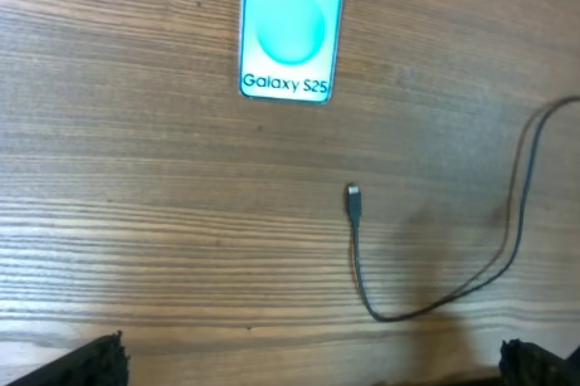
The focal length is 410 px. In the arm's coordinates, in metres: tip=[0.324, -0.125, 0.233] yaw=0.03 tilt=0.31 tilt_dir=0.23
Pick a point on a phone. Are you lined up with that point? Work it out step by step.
Phone: pixel (290, 16)
Going straight down, the gripper lands at: (227, 142)
Error right in the picture ≈ 0.049 m
Error up in the picture ≈ 0.088 m
Picture right, in the arm's axes = (cos(yaw), sin(yaw)) = (cos(0.03), sin(0.03)) = (1.000, 0.030)
Picture up, in the arm's axes = (-sin(yaw), cos(yaw)) = (-0.030, 1.000)
Move = error right * picture right + error up * picture up = 0.049 * (1.000, 0.030) + 0.088 * (-0.030, 1.000) = (0.046, 0.089) m
Goal = tip + move = (0.324, -0.125) + (0.046, 0.089) = (0.370, -0.036) m
Distance to move = sqrt(0.046^2 + 0.089^2) = 0.100 m
Lined up (within 0.02 m)? 0.100 >= 0.02, so no
